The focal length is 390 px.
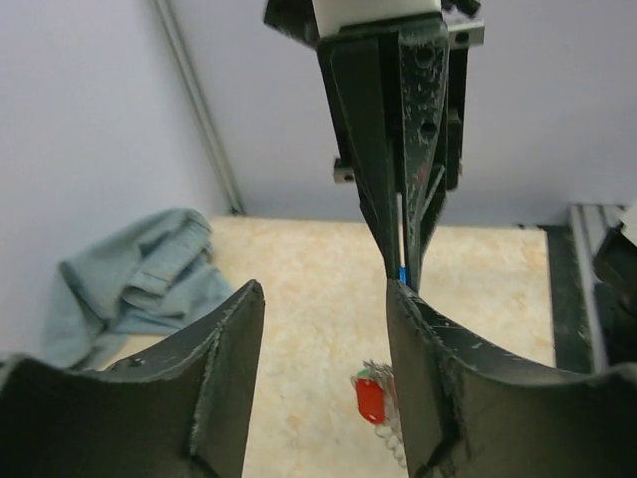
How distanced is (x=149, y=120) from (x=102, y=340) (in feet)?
1.381

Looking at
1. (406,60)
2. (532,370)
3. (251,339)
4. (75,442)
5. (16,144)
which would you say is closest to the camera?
(75,442)

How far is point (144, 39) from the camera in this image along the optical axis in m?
0.744

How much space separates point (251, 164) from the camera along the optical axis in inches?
35.91

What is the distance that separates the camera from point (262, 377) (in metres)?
0.524

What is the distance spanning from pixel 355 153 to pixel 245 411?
127 mm

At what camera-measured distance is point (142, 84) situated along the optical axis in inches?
29.38

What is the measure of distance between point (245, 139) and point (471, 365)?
86.4 cm

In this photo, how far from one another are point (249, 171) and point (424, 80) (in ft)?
2.579

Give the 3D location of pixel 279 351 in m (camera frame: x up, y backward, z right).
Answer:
(-0.160, -0.555, -0.055)

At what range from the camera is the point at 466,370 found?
0.066 metres

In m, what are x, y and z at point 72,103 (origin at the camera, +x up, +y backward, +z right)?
(0.219, -0.629, -0.398)

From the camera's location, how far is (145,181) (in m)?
0.767

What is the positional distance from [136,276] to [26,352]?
7.37 inches

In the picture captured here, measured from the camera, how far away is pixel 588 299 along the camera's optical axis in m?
0.513

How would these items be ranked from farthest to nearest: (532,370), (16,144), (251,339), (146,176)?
(146,176)
(16,144)
(251,339)
(532,370)

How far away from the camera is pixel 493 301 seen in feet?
1.797

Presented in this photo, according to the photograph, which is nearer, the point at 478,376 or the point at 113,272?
the point at 478,376

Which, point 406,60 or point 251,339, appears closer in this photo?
point 251,339

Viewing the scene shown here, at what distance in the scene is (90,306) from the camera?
24.51 inches

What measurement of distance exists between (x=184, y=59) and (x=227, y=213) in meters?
0.364

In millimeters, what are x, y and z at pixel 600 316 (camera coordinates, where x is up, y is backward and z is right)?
(-97, -477, 352)
